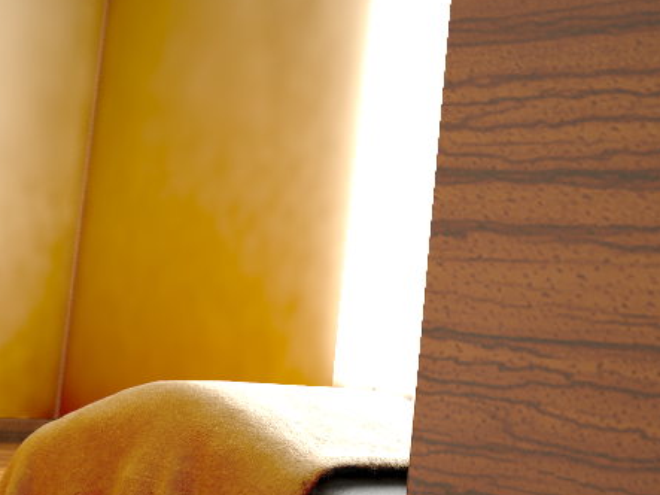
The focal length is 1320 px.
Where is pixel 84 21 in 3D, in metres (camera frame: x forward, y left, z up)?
(5.77, 1.10, 1.01)

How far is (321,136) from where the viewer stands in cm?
484

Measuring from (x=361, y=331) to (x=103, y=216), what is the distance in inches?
66.5

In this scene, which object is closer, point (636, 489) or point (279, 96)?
point (636, 489)

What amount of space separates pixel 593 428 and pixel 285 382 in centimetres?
463

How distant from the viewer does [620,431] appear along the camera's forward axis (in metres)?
0.22

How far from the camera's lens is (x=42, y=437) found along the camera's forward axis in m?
2.55

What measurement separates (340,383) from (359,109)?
98 cm

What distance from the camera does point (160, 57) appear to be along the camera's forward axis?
218 inches

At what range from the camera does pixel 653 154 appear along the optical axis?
0.22 m

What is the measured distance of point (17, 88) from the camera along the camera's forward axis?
5.53 m

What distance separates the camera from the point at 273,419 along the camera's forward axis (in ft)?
7.35

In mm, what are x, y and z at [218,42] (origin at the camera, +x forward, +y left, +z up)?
(5299, 455, 833)

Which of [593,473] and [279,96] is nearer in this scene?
[593,473]

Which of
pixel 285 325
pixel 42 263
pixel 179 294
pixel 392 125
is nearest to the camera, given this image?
pixel 392 125

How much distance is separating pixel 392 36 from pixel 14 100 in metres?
1.86

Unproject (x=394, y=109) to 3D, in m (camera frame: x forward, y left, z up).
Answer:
(4.50, -0.22, 0.47)

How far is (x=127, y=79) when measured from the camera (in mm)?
5686

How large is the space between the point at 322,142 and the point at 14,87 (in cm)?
152

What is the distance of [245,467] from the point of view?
2.16 metres

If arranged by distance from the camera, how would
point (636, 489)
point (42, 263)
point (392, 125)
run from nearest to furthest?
point (636, 489), point (392, 125), point (42, 263)

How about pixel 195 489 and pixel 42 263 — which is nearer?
pixel 195 489

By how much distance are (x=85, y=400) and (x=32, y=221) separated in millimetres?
799
